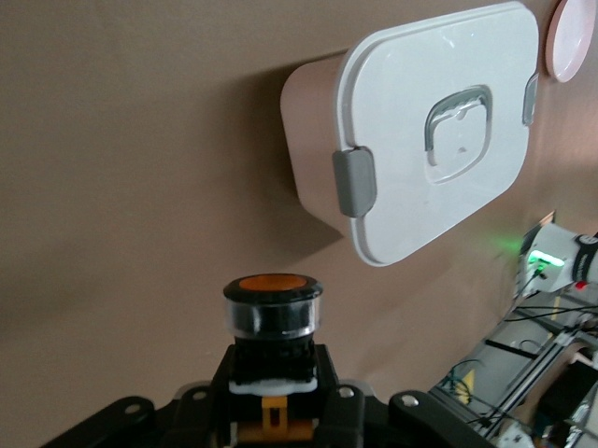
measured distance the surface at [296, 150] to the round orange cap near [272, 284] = 30.5 cm.
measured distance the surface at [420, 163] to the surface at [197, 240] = 26.1 cm.
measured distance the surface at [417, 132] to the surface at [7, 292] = 41.3 cm.
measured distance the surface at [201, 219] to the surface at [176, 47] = 17.9 cm.
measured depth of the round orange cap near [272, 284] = 13.7 cm.
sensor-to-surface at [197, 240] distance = 42.1 cm.
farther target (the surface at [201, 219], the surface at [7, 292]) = The surface at [201, 219].
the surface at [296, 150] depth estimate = 42.1 cm.
